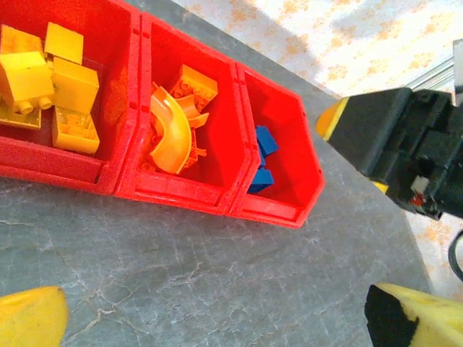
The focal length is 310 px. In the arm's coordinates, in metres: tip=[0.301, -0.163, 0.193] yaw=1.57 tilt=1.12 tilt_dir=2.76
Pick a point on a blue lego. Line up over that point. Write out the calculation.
Blue lego: at (268, 145)
Spot straight below the gripper: (62, 338)
Gap right in the picture ≈ 0.199 m
Gap up in the picture ≈ 0.243 m
Picture right, in the arm's axes = (cos(yaw), sin(yaw)) = (cos(1.57), sin(1.57)) = (0.001, 1.000)
Picture up, in the arm's axes = (-sin(yaw), cos(yaw)) = (-1.000, 0.001)
Move = gap right · picture right + gap up · picture up = 0.199 · (0.001, 1.000) + 0.243 · (-1.000, 0.001) = (-0.243, 0.199) m
New position = tip + move = (0.301, -0.163) + (-0.243, 0.199) = (0.058, 0.036) m
Distance to move = √((-0.243)² + 0.199²) = 0.314 m
Lined up before the move (within 0.02 m)? 0.314 ≥ 0.02, so no
